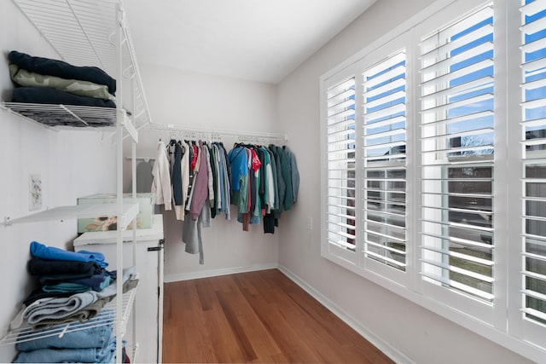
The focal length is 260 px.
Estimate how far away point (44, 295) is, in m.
0.922
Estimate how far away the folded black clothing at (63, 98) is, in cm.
89.1
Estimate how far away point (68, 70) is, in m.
0.935
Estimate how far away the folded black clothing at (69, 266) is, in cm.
97.8
